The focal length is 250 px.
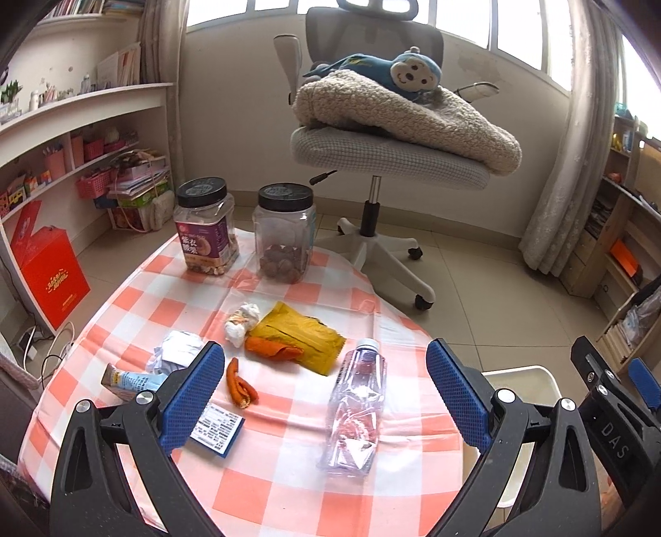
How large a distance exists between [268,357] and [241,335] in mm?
49

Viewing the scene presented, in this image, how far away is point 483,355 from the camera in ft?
2.180

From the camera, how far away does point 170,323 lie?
35.5cm

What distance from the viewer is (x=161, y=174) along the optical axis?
104.0 centimetres

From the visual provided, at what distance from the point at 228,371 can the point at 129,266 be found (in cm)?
92.8

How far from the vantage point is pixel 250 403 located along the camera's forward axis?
276 mm

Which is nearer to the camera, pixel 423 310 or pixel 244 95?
pixel 423 310

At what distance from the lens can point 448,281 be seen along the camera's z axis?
946 mm

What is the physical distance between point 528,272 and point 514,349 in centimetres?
66.7

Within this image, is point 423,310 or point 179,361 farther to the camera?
point 423,310

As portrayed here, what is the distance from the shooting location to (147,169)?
3.111 feet

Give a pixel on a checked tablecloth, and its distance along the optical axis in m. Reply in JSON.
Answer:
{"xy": [289, 488], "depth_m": 0.197}

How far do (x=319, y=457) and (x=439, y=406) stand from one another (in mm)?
171

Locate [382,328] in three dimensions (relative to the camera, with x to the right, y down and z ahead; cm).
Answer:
(8.9, 8.6, 38.7)

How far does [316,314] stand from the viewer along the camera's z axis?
40.1cm

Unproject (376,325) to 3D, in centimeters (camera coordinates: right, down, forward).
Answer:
(8.1, 8.2, 39.1)

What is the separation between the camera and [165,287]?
1.375 ft

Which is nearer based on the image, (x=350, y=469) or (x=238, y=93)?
(x=350, y=469)
